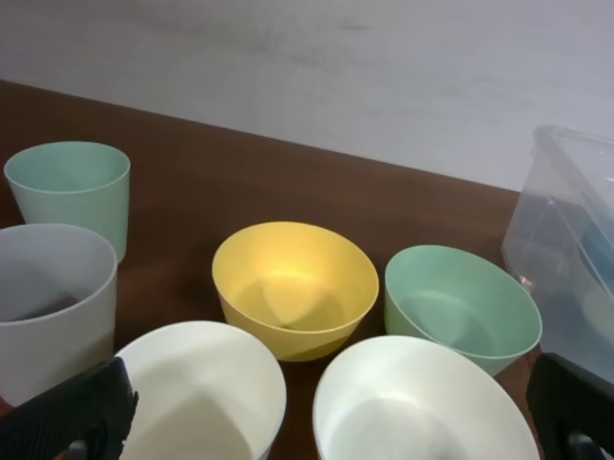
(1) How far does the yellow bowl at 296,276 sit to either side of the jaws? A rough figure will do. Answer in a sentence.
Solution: To line the gripper up with the yellow bowl at 296,276, it needs to move 3 cm to the left.
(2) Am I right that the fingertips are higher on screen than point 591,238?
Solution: No.
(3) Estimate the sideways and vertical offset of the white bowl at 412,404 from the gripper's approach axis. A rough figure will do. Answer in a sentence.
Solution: The sideways and vertical offset from the gripper's axis to the white bowl at 412,404 is 5 cm to the right and 15 cm down.
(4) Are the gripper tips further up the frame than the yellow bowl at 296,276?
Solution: No.
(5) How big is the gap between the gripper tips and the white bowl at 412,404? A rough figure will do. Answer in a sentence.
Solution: The separation between the fingertips and the white bowl at 412,404 measures 20 cm.
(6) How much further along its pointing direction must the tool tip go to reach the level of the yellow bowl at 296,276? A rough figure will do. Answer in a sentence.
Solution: Measured along the approach axis, the fingertips are short of the yellow bowl at 296,276 by 23 cm.
